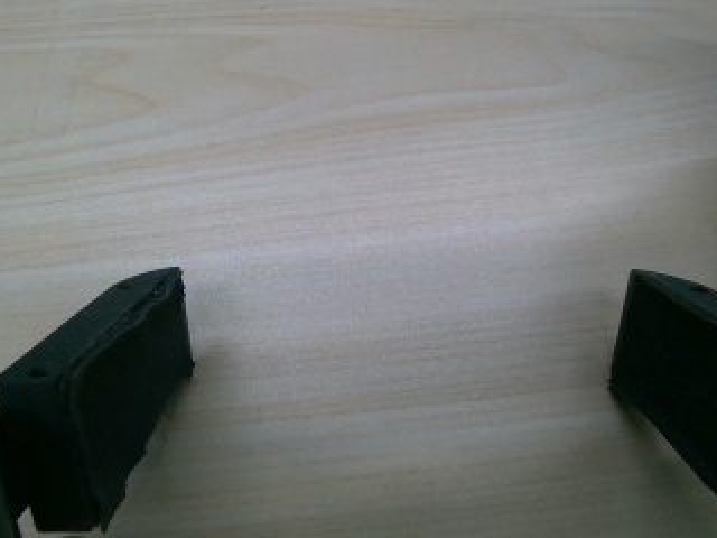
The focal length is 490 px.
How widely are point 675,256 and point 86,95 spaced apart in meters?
0.162

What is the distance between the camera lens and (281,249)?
115 millimetres

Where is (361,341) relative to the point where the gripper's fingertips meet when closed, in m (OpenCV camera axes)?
(-0.009, 0.008, -0.009)

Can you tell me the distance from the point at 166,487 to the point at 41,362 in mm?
43

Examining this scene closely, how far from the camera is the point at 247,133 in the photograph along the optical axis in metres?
0.132

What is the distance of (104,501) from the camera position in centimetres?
6.6

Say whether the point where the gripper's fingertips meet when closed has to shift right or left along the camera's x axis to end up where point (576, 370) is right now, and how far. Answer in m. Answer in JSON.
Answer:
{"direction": "right", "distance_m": 0.036}

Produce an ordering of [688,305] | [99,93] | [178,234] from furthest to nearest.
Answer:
[99,93]
[178,234]
[688,305]

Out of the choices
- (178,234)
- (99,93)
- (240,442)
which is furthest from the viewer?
(99,93)

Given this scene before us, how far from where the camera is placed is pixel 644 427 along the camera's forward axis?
0.096 meters

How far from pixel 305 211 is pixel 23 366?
2.79 inches

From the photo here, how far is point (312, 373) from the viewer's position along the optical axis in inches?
4.02

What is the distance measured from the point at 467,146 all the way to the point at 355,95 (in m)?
0.035

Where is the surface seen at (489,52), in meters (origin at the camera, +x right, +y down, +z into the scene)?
(0.039, -0.065, 0.145)

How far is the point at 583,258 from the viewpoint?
11.3 cm

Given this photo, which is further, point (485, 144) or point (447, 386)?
point (485, 144)

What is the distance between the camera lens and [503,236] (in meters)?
0.116

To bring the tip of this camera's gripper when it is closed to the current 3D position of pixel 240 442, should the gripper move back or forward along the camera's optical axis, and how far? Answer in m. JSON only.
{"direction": "back", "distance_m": 0.017}

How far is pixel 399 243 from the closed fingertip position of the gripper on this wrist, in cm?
1.4

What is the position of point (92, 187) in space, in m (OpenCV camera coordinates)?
(-0.068, -0.021, 0.124)

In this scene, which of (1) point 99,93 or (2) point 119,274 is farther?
(1) point 99,93

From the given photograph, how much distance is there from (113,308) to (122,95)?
90mm

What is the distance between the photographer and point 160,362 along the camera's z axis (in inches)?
3.16

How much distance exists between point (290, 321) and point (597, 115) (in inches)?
3.95

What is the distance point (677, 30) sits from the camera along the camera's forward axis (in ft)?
0.487

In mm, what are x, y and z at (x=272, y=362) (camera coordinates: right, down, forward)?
(-18, 20, 103)

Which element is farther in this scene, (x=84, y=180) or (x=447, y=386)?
(x=84, y=180)
